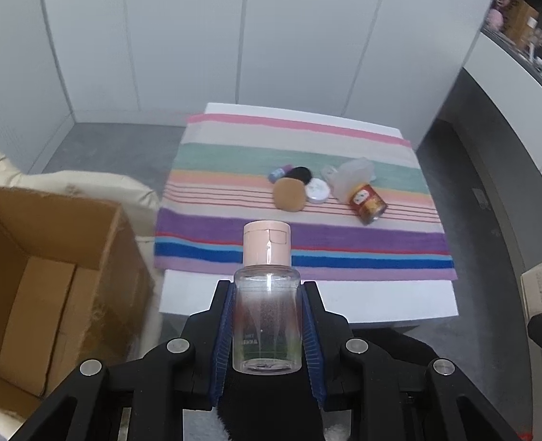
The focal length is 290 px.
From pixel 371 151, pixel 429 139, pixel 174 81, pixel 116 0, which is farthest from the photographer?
pixel 429 139

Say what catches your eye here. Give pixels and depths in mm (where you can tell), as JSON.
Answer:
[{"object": "cardboard box", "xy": [28, 276], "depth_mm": 421}, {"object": "little clear bottle", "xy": [266, 305]}]

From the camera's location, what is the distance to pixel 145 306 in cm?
43.4

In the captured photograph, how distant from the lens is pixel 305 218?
0.55 m

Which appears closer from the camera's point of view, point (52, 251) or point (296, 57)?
point (52, 251)

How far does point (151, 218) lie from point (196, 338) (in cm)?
44.6

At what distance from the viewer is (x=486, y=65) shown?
756 mm

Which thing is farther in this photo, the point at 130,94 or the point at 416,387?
the point at 130,94

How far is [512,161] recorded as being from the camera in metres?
1.18

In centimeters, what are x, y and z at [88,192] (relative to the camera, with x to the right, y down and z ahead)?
(-31.9, -4.9, 44.0)

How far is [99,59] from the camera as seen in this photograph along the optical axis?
3.216ft

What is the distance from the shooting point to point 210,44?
3.148ft

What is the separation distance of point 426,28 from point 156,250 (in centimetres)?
114.6

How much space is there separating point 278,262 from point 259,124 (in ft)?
2.03

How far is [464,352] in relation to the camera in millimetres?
861

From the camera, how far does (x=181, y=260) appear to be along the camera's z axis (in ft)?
1.51

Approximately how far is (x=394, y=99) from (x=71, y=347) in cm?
135.3

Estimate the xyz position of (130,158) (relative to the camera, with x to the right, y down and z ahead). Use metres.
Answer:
(-0.612, -0.269, 1.160)
